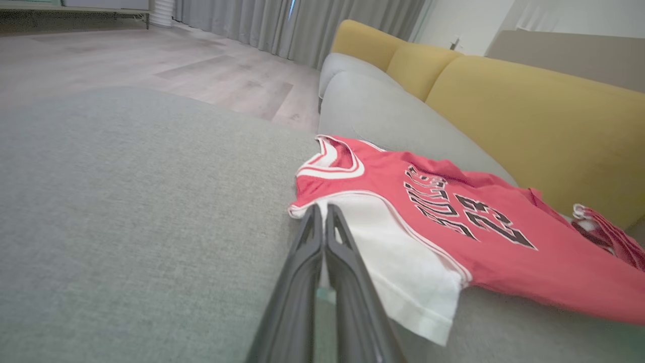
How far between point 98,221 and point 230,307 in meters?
0.10

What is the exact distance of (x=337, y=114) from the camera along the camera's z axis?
32.25 inches

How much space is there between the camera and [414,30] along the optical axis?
3019 millimetres

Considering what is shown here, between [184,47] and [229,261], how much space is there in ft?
8.45

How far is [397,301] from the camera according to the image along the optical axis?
0.14m

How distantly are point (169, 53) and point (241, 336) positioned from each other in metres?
2.28

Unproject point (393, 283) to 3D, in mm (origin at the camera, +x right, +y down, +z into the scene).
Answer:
(41, 52, 142)

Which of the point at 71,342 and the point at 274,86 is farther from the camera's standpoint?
the point at 274,86

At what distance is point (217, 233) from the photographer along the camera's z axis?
17.3 centimetres

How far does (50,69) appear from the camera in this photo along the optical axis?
3.466 ft

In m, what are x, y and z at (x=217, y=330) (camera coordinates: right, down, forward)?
(-0.055, 0.073, 0.128)

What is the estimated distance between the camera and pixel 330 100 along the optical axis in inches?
42.92

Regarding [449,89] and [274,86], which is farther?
[274,86]

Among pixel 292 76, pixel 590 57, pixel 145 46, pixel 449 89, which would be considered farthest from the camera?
pixel 292 76

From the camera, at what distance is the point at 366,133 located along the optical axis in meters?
0.63

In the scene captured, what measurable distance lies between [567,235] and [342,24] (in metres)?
2.78

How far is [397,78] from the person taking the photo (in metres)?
2.11

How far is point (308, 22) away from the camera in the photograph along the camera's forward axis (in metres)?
3.06

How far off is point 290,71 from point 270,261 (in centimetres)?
280.6

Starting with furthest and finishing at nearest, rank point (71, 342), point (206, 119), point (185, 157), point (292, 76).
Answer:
point (292, 76)
point (206, 119)
point (185, 157)
point (71, 342)

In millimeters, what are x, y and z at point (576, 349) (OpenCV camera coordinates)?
(215, 133, 194)

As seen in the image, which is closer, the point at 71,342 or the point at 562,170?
the point at 71,342

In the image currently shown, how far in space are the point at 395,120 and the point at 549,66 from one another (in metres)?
1.01
